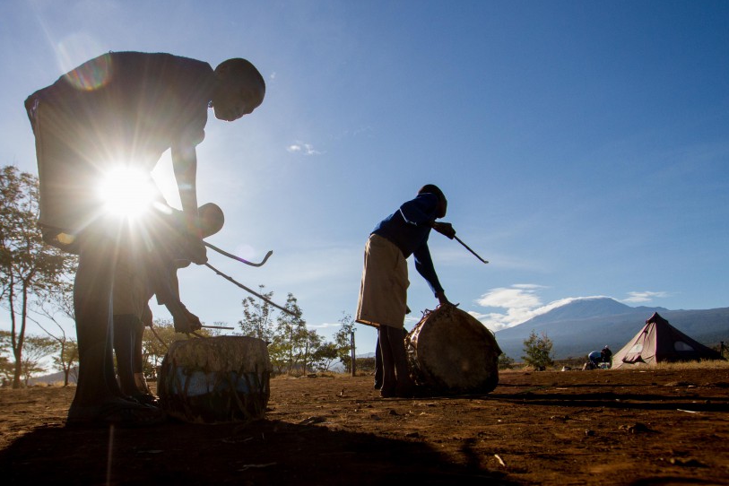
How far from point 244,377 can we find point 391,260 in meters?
2.45

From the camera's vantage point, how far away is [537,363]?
18.8 metres

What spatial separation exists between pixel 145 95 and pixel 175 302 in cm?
133

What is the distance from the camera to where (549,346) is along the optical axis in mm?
19421

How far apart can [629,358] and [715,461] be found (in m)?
22.3

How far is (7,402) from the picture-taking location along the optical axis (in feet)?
19.0

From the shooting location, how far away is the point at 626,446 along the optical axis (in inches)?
66.5

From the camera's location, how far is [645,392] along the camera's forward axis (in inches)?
159

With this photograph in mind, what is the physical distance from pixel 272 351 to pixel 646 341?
17379 millimetres

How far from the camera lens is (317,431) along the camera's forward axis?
7.35 ft

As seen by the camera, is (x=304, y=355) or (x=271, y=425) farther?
(x=304, y=355)

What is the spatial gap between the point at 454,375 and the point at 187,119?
3461 mm

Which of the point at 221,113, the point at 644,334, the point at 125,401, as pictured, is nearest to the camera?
the point at 125,401

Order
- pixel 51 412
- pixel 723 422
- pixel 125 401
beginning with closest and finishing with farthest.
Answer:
1. pixel 723 422
2. pixel 125 401
3. pixel 51 412

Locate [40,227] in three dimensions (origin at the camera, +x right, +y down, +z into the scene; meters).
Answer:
(-1.97, -0.09, 2.64)

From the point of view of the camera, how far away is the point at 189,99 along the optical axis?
9.63 ft

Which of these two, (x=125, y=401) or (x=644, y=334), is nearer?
(x=125, y=401)

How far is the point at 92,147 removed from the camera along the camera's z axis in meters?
2.73

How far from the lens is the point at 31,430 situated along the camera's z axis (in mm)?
2530

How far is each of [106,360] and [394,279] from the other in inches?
115

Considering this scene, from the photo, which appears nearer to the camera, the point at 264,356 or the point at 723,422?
the point at 723,422

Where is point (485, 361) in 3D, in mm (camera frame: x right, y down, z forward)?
(1259, 1252, 4724)

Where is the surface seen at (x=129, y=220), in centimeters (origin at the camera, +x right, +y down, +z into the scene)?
(-149, -14, 278)
